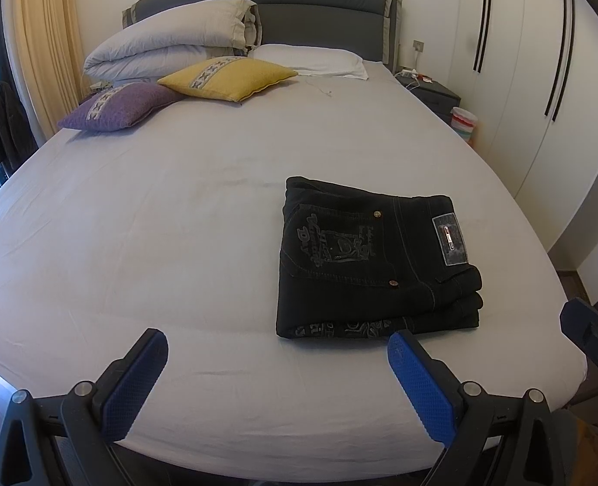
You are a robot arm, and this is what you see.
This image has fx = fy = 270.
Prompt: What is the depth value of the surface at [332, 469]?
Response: about 163 millimeters

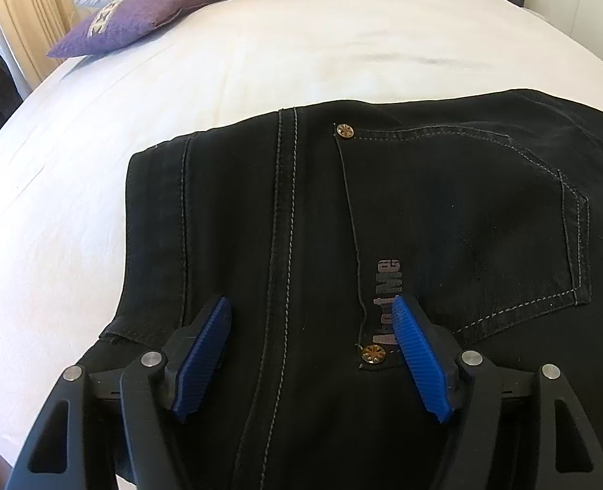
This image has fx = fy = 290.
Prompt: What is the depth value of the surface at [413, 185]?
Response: about 141 millimeters

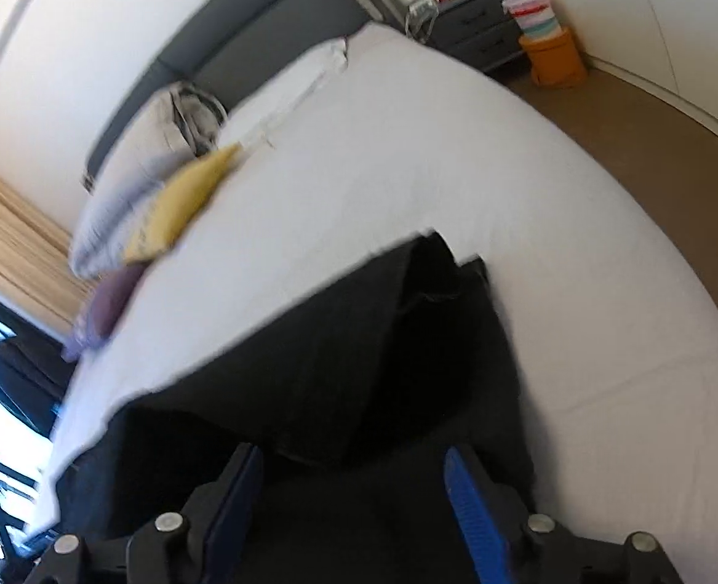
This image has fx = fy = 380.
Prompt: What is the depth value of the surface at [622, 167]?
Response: about 727 millimeters

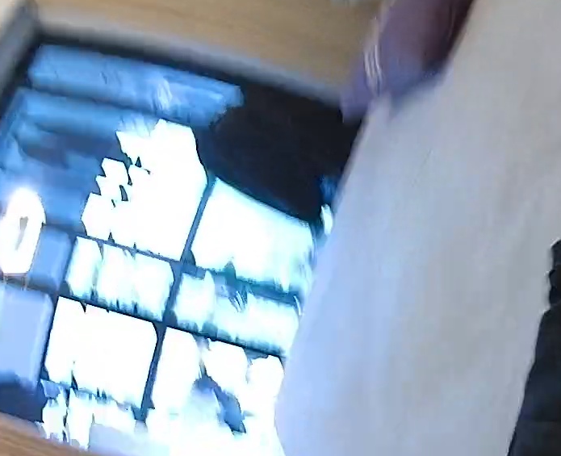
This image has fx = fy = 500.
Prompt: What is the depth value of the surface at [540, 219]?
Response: about 307 millimeters

